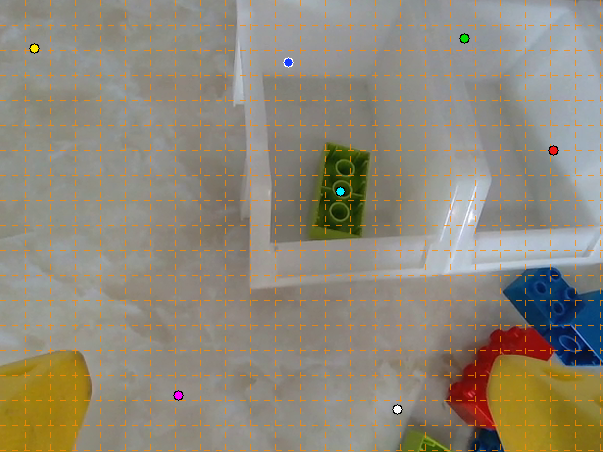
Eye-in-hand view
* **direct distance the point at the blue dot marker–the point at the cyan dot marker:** 4.2 inches
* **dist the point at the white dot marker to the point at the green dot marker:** 10.3 inches
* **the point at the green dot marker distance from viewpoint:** 11.7 inches
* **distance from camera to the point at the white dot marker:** 9.8 inches
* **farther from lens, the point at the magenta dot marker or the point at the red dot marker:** the point at the red dot marker
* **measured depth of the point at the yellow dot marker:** 11.2 inches
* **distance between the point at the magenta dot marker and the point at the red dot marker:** 12.2 inches
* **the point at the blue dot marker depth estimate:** 11.7 inches
